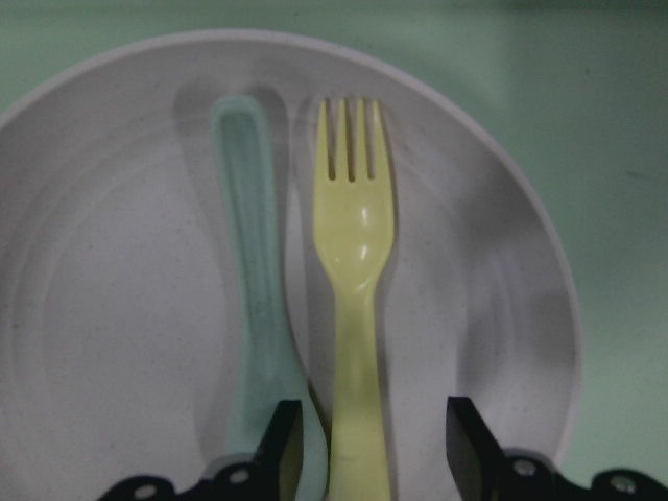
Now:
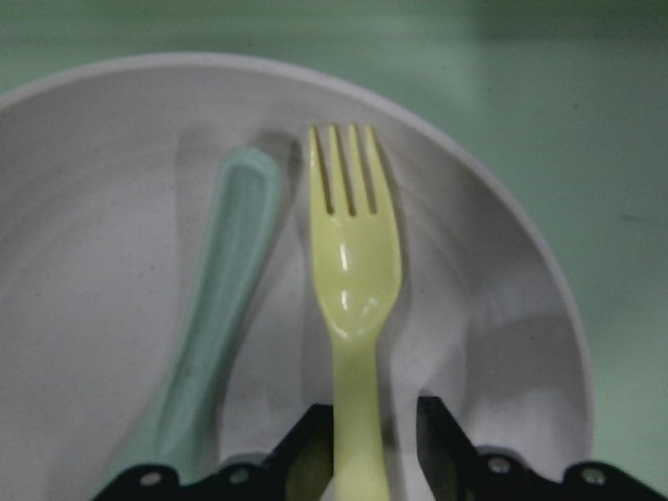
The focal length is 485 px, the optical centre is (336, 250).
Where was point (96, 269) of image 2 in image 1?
[149, 220]
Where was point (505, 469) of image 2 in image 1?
on the gripper
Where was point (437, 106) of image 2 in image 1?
[450, 81]
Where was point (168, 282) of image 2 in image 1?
[211, 233]
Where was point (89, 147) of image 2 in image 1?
[147, 111]
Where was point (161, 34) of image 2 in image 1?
[209, 15]
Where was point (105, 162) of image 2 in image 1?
[160, 125]
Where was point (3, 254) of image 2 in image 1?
[70, 204]
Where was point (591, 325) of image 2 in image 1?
[586, 281]
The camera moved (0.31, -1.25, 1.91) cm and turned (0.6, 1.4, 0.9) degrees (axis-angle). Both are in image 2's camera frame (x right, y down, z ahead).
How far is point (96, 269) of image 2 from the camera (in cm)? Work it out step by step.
In image 1: (149, 220)
Lens distortion: small
Without the rotation = (149, 220) rotated by (-0.6, -1.4, -0.9) degrees = (135, 228)
Disparity in y = 228 - 269 = -41 px
Pixels from centre = 228 - 250 = -22 px
Depth = (focal length * move down - pixels from centre * move ahead) / disparity = (485 * (-1.25) - (-22) * 1.91) / (-41) = (-606.25 - (-42.02)) / (-41) = -564.23 / (-41) = 13.8 cm
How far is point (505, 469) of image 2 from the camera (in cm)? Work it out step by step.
In image 1: it moves with the camera, so can't triangulate
Estimated depth ≈ 11.0 cm
